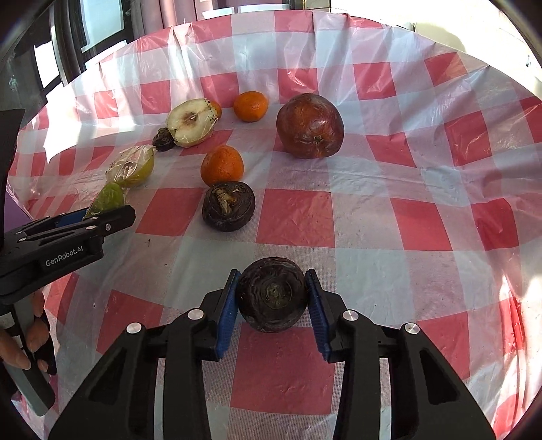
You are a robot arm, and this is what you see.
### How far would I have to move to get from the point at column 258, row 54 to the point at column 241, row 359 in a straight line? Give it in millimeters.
325 millimeters

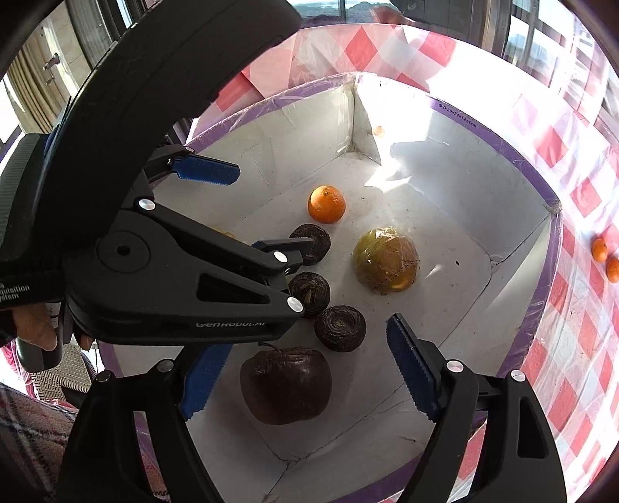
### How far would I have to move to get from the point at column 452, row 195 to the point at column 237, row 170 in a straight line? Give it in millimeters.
216 millimeters

